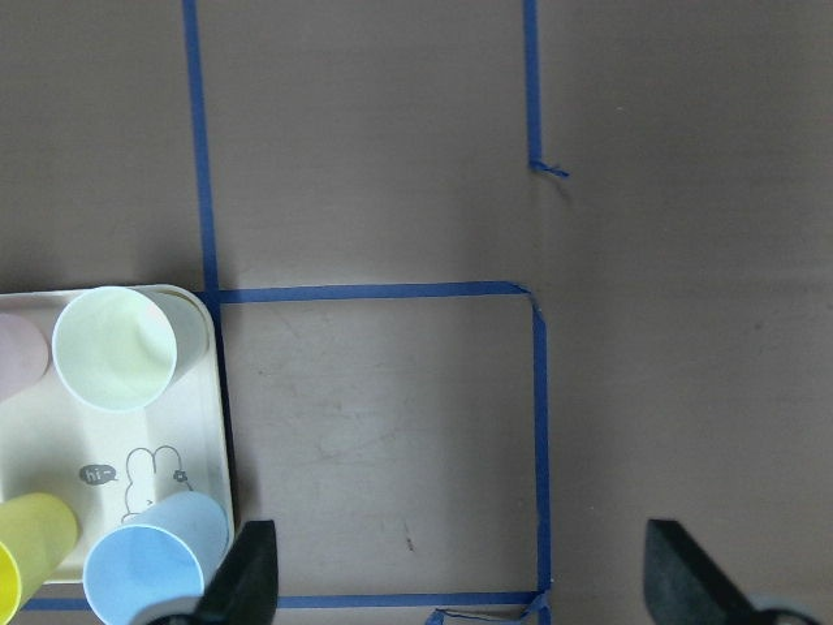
the cup @ (x=160, y=559) target offset from the jaw tips:
Left 20 cm, down 15 cm, forward 26 cm.
